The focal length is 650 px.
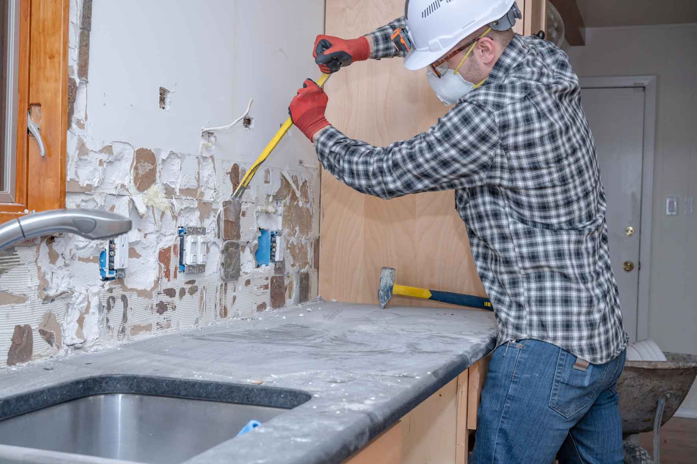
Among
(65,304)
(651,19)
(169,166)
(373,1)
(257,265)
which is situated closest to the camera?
(65,304)

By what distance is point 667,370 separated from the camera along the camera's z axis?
2378 millimetres

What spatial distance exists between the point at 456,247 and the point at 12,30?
149 cm

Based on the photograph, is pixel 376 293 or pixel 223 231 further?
pixel 376 293

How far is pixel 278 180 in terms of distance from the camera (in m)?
2.09

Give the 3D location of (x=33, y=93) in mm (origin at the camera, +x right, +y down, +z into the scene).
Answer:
(-618, -273, 1274)

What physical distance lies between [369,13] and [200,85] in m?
0.91

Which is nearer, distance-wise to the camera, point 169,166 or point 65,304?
point 65,304

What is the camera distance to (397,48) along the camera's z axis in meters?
2.02

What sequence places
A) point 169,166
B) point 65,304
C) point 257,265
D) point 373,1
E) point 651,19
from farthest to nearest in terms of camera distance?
point 651,19
point 373,1
point 257,265
point 169,166
point 65,304

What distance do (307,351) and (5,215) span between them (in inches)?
25.3

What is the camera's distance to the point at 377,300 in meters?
2.33

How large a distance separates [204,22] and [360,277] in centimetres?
105

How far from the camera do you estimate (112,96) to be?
55.5 inches

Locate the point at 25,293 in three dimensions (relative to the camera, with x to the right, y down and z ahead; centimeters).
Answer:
(-61, 12, 123)

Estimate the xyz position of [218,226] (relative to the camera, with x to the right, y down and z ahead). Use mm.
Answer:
(-356, -16, 1781)

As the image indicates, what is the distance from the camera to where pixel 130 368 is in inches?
48.0

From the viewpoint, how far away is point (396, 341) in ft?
5.03

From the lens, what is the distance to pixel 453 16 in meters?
1.52

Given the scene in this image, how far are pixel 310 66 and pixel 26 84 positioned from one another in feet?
3.91

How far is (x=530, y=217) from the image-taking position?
1.46 m

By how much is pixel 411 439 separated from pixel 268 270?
688mm

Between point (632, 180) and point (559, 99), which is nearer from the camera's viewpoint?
point (559, 99)
